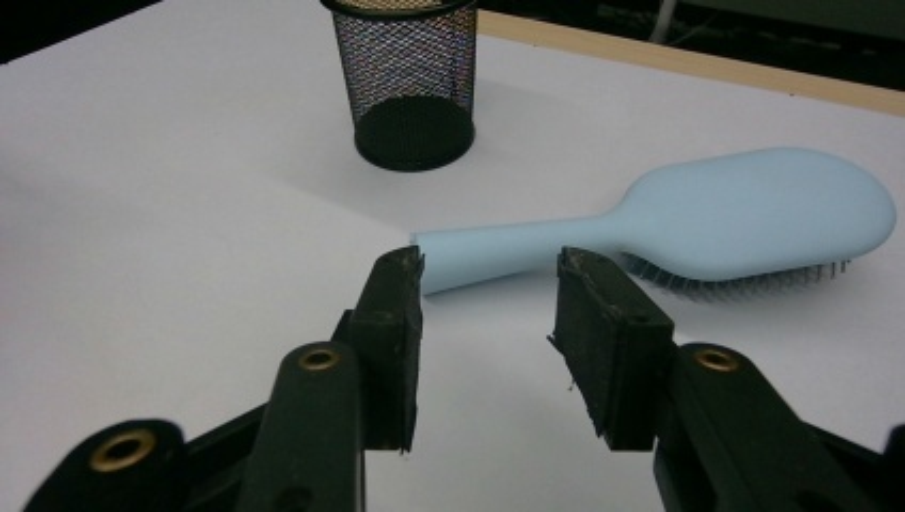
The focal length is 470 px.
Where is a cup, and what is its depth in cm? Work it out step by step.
Pixel: (413, 82)
Edge pixels: (346, 86), (472, 86)
Span in the image = 472 − 346 = 126 px
Actual span ≈ 7.4 cm
Distance = focal length × actual span / span in the image = 470 × 7.4 / 126 = 27.6 cm
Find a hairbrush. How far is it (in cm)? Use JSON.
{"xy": [692, 218], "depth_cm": 20.9}
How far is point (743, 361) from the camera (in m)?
0.069
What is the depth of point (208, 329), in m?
0.222
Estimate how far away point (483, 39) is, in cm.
41.8
